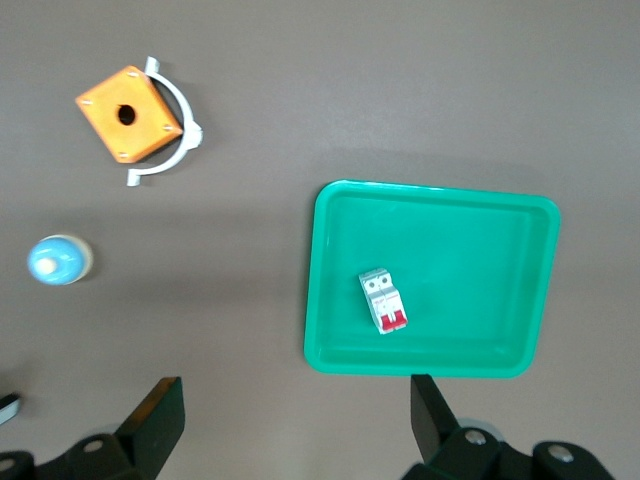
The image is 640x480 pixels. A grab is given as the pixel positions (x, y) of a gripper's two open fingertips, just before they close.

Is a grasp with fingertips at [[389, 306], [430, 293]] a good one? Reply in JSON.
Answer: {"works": false, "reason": "finger_hits_object"}

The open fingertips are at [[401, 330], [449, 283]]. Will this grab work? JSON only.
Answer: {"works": false, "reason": "misses"}

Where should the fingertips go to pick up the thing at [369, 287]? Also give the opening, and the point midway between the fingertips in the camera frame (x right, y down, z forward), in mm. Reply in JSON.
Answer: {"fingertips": [[362, 306], [403, 292]], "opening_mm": 57, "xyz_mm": [78, 75, 503]}

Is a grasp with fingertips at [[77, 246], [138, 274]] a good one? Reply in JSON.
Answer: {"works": false, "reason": "finger_hits_object"}

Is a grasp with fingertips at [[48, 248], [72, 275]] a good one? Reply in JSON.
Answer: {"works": false, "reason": "too_narrow"}

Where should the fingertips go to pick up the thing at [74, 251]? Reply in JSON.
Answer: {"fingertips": [[48, 228], [82, 286]]}

